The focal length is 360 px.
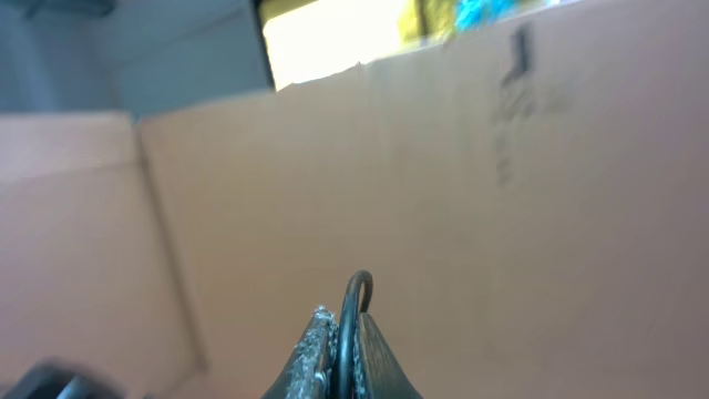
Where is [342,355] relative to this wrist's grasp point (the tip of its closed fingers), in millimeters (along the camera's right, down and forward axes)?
(-2, -2, -19)

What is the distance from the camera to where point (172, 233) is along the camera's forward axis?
100.1 centimetres

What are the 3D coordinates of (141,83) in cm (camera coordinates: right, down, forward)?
(-216.5, -117.0, 367.5)

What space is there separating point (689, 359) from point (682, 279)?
0.421ft

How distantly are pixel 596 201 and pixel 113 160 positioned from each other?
1.104 metres

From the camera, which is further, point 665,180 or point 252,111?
point 252,111

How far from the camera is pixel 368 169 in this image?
2.222ft

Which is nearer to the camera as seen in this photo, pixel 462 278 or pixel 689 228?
pixel 689 228

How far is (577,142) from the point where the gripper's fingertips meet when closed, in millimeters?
542

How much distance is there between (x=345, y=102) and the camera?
663 millimetres

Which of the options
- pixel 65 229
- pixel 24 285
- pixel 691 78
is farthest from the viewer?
pixel 65 229

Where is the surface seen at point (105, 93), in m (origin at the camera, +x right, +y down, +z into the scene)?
(-2.593, -1.094, 3.760)

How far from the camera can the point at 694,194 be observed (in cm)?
47.1

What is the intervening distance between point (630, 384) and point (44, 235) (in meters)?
1.220

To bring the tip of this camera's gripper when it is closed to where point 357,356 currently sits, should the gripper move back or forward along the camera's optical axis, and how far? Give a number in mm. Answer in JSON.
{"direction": "back", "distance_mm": 21}

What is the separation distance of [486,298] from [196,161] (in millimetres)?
719

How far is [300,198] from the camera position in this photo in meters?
0.768

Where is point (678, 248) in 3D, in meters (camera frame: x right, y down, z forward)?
(0.455, 0.072, 0.495)

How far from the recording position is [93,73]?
3.680 m

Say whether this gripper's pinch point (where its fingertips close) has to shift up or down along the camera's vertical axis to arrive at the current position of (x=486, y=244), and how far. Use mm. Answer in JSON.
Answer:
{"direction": "down", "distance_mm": 46}

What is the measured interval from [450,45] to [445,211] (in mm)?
270

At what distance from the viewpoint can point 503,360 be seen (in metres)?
0.659

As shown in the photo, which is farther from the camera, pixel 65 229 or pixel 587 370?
pixel 65 229

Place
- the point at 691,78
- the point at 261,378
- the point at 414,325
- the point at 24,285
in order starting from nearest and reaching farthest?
the point at 691,78, the point at 414,325, the point at 24,285, the point at 261,378

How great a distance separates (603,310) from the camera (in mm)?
561

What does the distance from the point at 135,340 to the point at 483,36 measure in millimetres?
1105

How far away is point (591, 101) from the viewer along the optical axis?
1.613 ft
